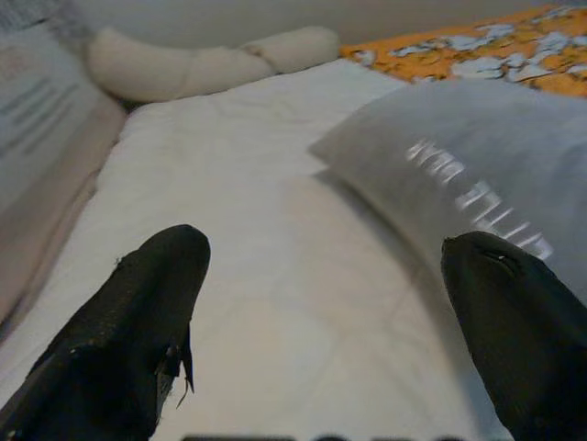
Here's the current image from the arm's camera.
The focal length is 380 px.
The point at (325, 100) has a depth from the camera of 883 millimeters.
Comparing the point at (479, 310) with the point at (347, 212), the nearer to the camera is the point at (479, 310).
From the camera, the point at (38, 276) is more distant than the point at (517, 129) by 173 millimeters.
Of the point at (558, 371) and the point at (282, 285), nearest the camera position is the point at (558, 371).
